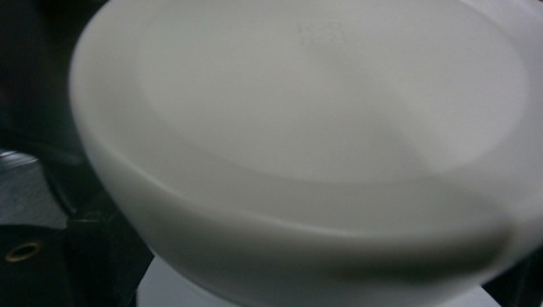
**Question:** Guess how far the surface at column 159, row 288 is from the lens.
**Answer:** 0.168 meters, roughly.

